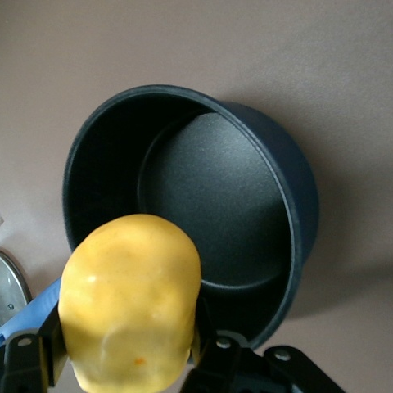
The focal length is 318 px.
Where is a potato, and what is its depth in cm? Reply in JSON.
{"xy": [131, 301], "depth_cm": 12.0}
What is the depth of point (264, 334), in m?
0.17
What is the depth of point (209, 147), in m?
0.25
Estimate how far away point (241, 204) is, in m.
0.24
